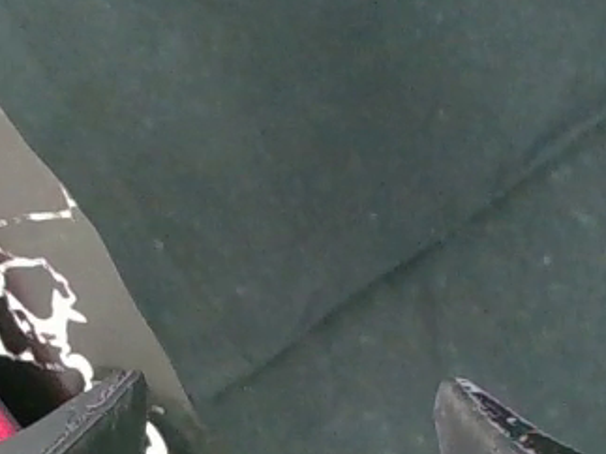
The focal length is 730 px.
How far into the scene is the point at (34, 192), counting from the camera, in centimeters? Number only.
25.2
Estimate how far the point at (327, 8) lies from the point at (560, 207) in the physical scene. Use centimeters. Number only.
8.3
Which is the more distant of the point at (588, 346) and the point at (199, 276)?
point at (199, 276)
